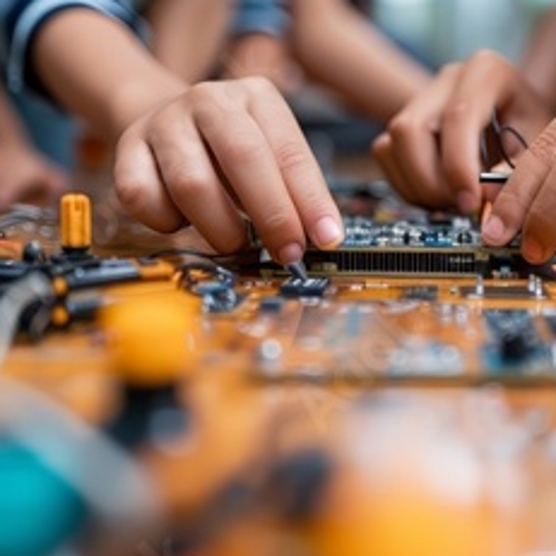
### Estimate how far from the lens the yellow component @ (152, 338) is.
Roughly 39.7cm

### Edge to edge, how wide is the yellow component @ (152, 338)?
Roughly 3.0cm

